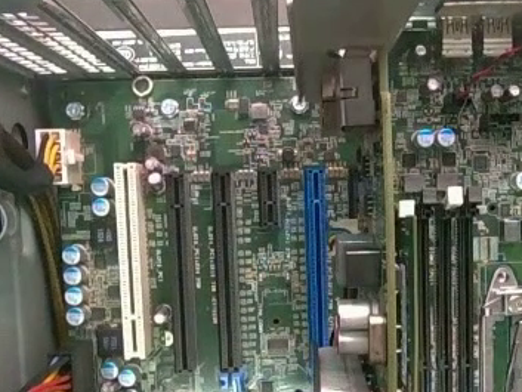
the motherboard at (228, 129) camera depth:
269 mm
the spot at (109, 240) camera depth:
267 mm
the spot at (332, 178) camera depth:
266 mm
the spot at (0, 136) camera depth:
219 mm
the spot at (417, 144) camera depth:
260 mm
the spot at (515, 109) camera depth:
262 mm
